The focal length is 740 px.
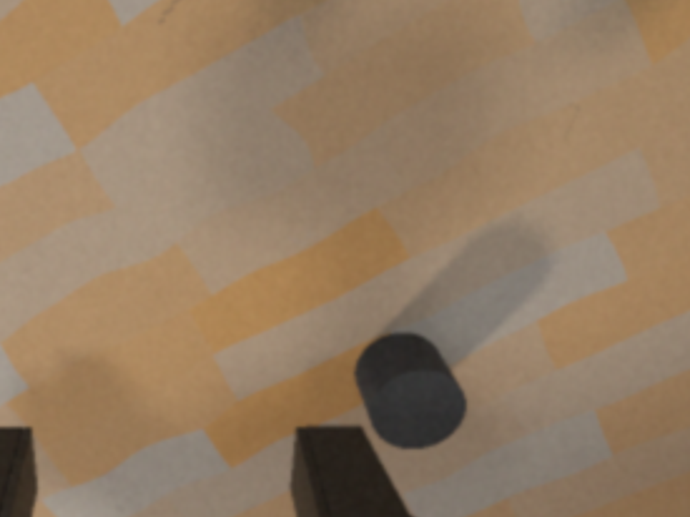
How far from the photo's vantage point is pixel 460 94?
142 millimetres

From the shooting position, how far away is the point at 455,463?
176 mm

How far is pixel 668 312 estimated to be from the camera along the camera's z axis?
6.66 inches

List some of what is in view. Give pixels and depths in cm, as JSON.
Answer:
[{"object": "cap", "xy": [410, 392], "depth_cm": 14.8}]

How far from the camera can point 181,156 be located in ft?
0.444

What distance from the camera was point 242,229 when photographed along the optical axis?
143mm
